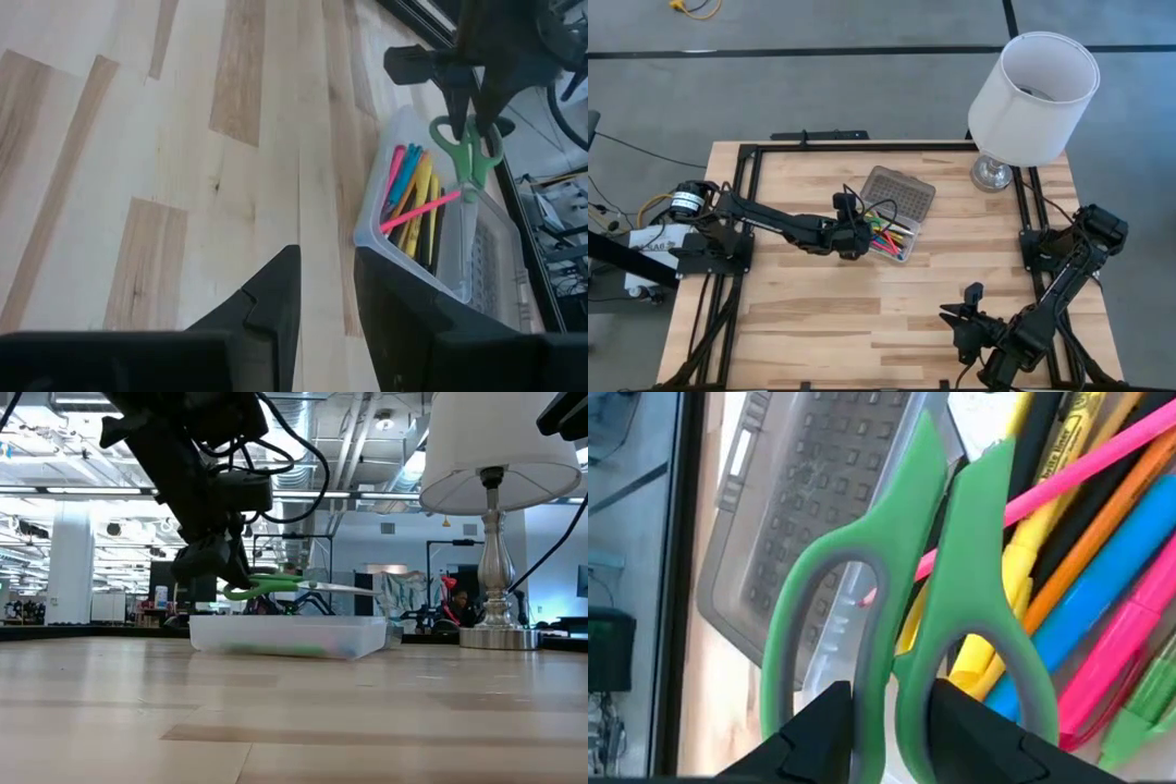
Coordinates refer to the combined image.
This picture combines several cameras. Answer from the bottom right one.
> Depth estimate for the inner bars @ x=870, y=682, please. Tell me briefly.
Close to 0.101 meters.
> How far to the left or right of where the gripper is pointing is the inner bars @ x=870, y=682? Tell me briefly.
For the inner bars @ x=870, y=682: 0.006 meters to the left.
